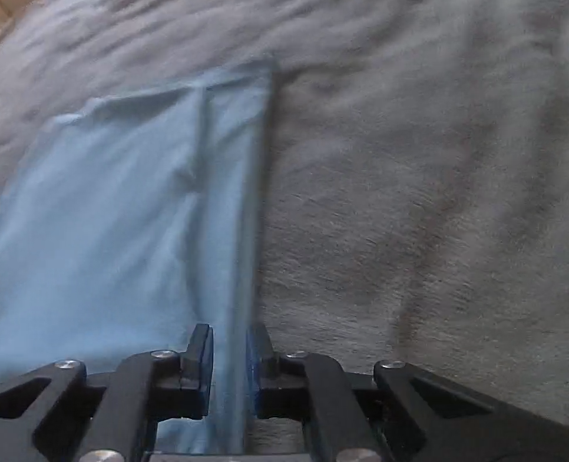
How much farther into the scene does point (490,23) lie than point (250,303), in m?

0.057

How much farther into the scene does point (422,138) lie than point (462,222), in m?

0.036

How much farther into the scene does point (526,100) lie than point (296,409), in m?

0.136

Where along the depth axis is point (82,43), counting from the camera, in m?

0.533

